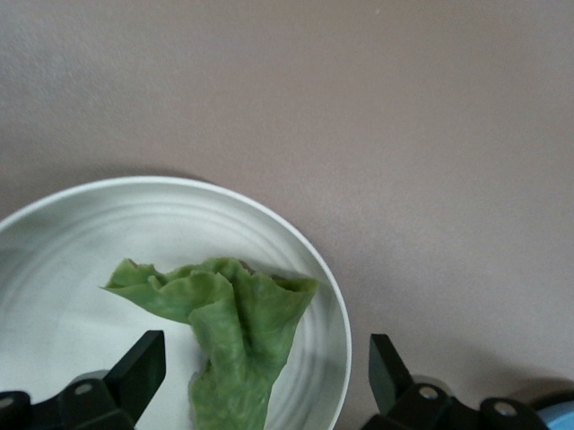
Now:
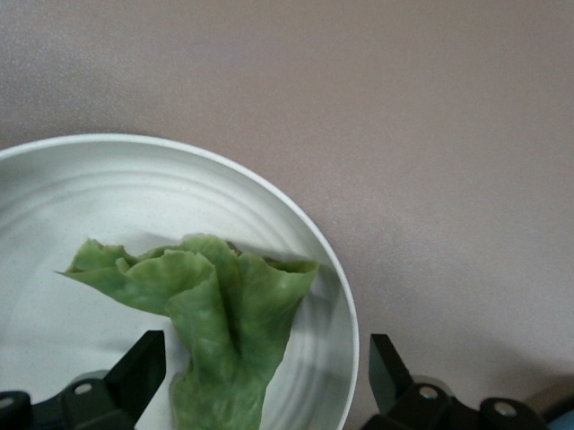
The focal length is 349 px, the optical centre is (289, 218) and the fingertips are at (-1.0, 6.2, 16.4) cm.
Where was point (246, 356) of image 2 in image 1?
[256, 360]
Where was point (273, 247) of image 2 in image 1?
[279, 266]
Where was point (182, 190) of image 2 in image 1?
[204, 218]
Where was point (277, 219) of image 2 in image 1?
[283, 243]
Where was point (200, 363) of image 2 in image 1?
[218, 365]
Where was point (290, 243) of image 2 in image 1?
[294, 263]
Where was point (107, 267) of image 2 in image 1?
[140, 283]
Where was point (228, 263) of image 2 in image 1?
[242, 281]
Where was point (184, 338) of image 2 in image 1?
[204, 343]
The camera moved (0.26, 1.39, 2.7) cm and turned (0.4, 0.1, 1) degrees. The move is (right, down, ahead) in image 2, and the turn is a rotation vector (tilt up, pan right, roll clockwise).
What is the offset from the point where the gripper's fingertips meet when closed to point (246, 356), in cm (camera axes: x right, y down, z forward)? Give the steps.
Match in image 1: (256, 360)
Lens distortion: small
Without the rotation = (256, 360) rotated by (-0.4, -0.1, -1) degrees = (258, 363)
Parallax in x = 258 − 246 = 12 px
Pixels from centre = 258 − 289 = -31 px
Depth = (focal length × move right − pixels from centre × move ahead) / parallax = (349 × 0.26 − (-31) × 2.7) / 12 = (90.74 − (-83.7)) / 12 = 174.44 / 12 = 14.5 cm
Right of the camera = (x − centre x) × depth / focal length = (246 − 289) × 14.5 / 349 = -1.8 cm
Down from the camera = (y − centre y) × depth / focal length = (356 − 218) × 14.5 / 349 = 5.7 cm
From the fingertips = (right, down, depth) − fingertips = (-1.8, 5.7, 14.5) − (-1.0, 6.2, 16.4) = (-0.8, -0.5, -1.9) cm
Between the fingers? yes
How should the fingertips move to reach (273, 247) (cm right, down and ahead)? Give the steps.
Match in image 1: (279, 266)
Lens distortion: small
Without the rotation = (279, 266) rotated by (-0.4, -0.1, -1) degrees = (279, 269)
Parallax in y = 269 − 247 = 22 px
Pixels from centre = 269 − 218 = 51 px
Depth = (focal length × move down − pixels from centre × move ahead) / parallax = (349 × 1.39 − 51 × 2.7) / 22 = (485.11 − 137.7) / 22 = 347.41 / 22 = 15.8 cm
Right of the camera = (x − centre x) × depth / focal length = (273 − 289) × 15.8 / 349 = -0.7 cm
Down from the camera = (y − centre y) × depth / focal length = (247 − 218) × 15.8 / 349 = 1.3 cm
From the fingertips = (right, down, depth) − fingertips = (-0.7, 1.3, 15.8) − (-1.0, 6.2, 16.4) = (0.3, -4.9, -0.6) cm
Between the fingers? no
